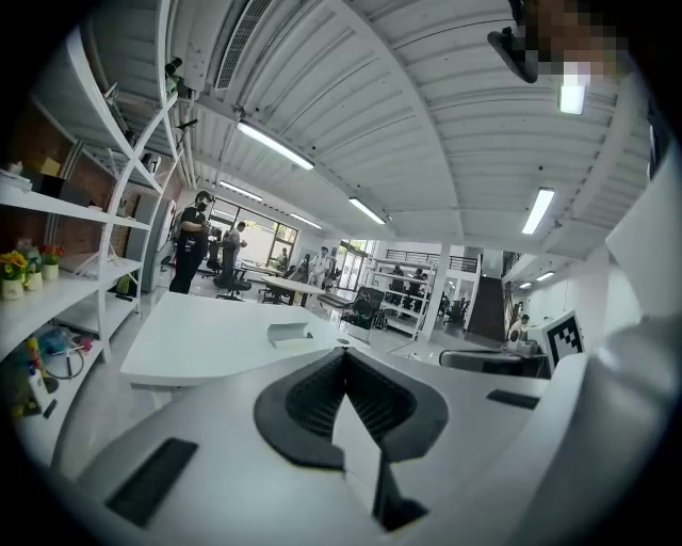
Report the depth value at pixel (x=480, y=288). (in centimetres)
472.4 centimetres.
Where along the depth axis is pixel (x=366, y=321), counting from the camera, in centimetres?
234.1 centimetres.
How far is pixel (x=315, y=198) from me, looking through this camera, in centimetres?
400.6 centimetres.
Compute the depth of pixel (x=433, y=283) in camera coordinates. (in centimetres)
382.4 centimetres.
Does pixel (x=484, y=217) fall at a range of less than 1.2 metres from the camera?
No.
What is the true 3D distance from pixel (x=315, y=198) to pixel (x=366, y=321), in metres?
3.304 metres.
